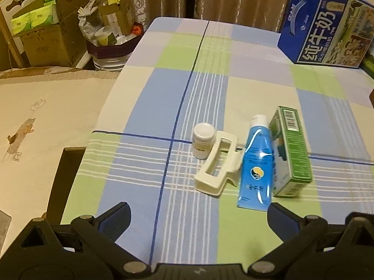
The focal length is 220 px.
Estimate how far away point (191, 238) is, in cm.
23.6
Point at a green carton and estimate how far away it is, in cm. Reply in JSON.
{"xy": [291, 153], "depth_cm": 24.8}
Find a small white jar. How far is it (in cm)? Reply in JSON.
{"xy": [203, 140], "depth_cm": 27.0}
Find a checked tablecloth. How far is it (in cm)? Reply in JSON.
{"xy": [175, 62], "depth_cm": 42.5}
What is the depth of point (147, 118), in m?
0.334
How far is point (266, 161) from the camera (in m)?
0.290
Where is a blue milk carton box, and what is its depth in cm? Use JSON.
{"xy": [328, 24], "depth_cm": 38.0}
